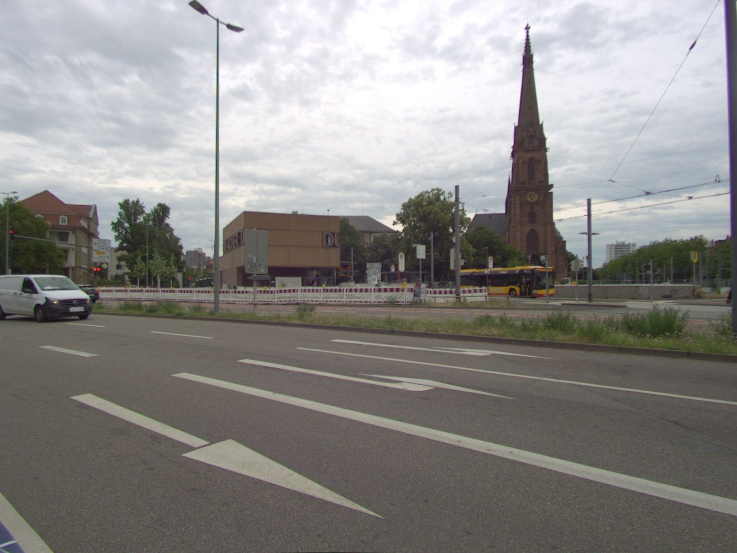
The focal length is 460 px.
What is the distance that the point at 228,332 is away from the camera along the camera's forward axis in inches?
506

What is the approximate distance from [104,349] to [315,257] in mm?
32400

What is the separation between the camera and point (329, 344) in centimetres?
1030

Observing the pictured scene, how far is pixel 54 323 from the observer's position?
56.5ft

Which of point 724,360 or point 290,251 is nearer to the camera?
point 724,360

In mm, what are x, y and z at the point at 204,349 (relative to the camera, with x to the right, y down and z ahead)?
(-3573, 1537, 9764)

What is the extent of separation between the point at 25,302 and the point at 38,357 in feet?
35.9

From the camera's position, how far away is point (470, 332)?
11.3 metres

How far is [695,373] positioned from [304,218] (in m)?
37.0

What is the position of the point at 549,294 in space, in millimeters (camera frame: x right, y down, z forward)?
(15919, 1507, 42088)

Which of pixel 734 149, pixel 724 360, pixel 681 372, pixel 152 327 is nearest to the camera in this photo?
pixel 681 372

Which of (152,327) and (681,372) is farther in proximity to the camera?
(152,327)

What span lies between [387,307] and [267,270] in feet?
33.2

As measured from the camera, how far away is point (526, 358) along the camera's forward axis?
8362mm

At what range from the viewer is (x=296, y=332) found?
13023 mm

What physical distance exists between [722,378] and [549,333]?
13.3 feet

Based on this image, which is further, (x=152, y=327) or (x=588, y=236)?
(x=588, y=236)

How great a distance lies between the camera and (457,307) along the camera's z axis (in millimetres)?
26697

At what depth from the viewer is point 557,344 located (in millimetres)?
9478

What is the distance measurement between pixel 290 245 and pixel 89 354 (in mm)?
32225

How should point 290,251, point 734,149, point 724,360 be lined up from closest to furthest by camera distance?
point 724,360, point 734,149, point 290,251

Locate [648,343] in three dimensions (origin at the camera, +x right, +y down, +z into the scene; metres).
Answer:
(5.29, 1.23, 9.17)

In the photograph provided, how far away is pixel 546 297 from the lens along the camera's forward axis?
4185 cm
